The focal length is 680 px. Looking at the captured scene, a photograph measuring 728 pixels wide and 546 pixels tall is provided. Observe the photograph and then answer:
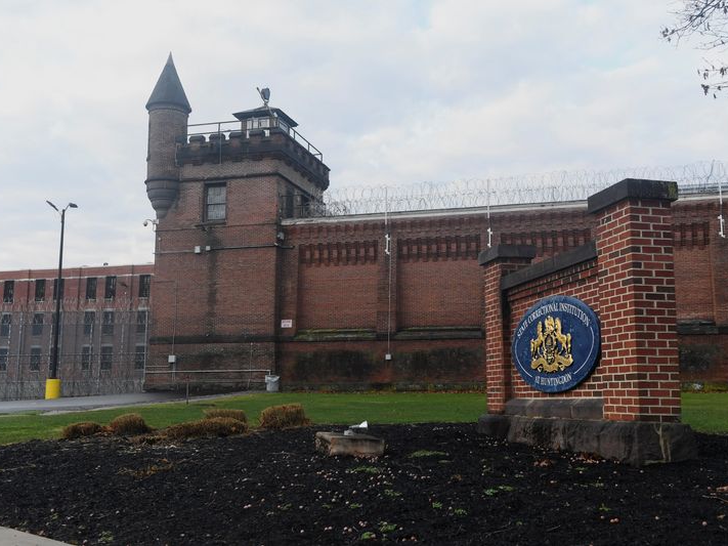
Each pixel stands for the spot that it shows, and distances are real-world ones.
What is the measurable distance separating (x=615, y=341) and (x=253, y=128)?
28168mm

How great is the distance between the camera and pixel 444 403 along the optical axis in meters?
20.0

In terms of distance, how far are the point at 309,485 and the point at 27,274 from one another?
68.4 metres

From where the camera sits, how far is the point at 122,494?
6729 millimetres

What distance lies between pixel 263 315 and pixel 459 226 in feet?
30.5

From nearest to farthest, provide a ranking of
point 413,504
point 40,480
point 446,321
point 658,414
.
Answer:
point 413,504
point 658,414
point 40,480
point 446,321

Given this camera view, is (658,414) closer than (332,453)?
Yes

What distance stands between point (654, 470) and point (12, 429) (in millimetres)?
12371

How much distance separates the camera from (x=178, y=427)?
1049 cm

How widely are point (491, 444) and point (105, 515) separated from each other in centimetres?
452

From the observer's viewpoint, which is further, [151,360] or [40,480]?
[151,360]

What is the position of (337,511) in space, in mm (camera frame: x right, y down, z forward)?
(-210, 1885, 5417)

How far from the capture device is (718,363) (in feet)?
83.4

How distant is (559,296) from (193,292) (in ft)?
82.2

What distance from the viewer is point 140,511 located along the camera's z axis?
6067 mm

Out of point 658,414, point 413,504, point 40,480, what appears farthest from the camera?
point 40,480

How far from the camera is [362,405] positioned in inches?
762

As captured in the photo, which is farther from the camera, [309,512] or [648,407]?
[648,407]

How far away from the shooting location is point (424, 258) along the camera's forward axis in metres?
29.5

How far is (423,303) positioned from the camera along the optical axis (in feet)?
96.2

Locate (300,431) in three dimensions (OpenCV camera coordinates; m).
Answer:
(-1.00, 2.50, 10.83)

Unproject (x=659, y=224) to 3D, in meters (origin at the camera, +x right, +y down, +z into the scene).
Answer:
(2.97, -0.48, 6.80)

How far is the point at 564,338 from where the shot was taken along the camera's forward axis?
7893mm
